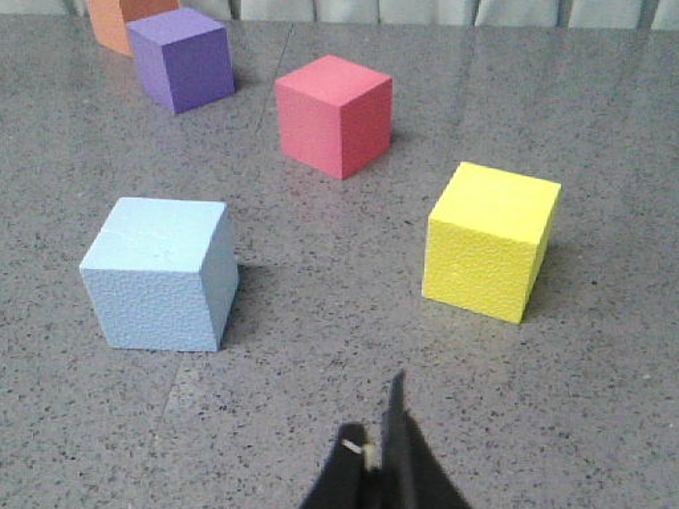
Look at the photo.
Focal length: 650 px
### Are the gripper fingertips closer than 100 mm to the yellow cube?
No

